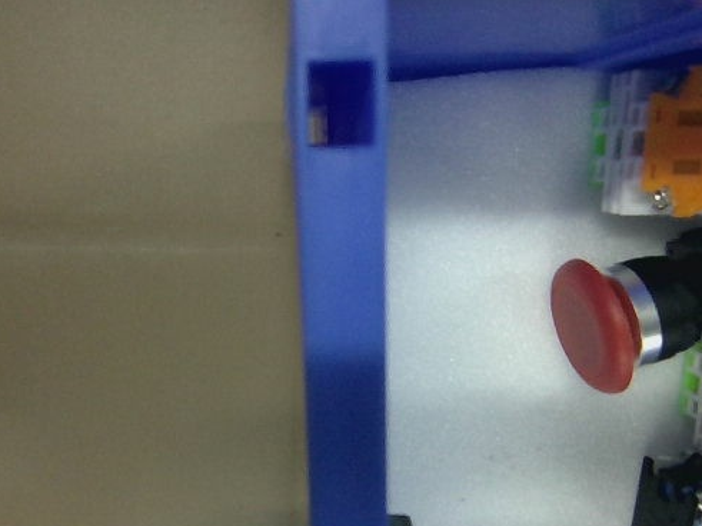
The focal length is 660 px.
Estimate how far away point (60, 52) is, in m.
0.229
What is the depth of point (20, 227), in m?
0.241
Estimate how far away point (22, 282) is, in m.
0.245
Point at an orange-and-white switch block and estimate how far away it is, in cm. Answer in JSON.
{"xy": [678, 153], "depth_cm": 17.1}
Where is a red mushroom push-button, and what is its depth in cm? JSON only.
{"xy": [599, 326], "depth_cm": 17.7}
